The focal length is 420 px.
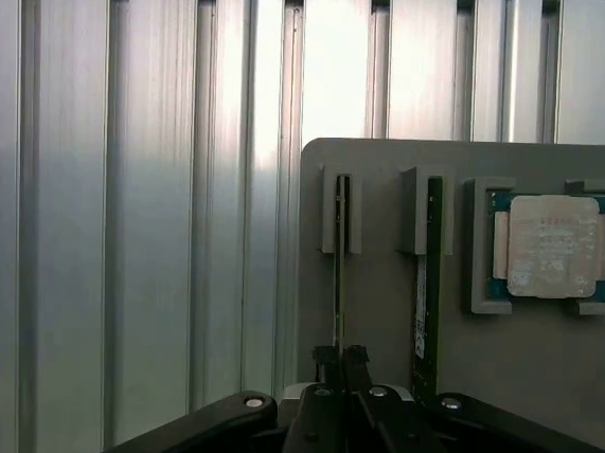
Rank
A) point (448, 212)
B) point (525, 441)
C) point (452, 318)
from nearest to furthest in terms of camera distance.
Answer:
point (525, 441) < point (448, 212) < point (452, 318)

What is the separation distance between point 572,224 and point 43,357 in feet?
0.796

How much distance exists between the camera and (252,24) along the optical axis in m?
0.194

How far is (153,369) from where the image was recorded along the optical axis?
0.193 m

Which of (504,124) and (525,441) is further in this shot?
(504,124)

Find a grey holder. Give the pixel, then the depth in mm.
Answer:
(383, 322), 184 mm

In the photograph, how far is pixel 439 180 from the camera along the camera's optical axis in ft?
0.527

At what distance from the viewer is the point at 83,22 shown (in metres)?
0.192

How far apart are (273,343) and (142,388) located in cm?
6.5

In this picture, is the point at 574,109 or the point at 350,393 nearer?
the point at 350,393

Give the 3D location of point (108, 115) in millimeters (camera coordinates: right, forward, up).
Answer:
(-90, 193, 51)

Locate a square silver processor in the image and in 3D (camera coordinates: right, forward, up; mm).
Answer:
(546, 246), at (102, 173, -8)

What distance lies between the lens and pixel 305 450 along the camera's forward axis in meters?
0.079

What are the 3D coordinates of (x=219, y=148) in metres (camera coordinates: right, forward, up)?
(-0.038, 0.193, 0.036)

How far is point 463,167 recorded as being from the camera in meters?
0.185

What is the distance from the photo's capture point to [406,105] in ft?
0.635

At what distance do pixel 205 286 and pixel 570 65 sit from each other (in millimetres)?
200

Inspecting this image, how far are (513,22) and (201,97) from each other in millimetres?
150

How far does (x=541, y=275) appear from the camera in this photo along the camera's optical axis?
173 mm
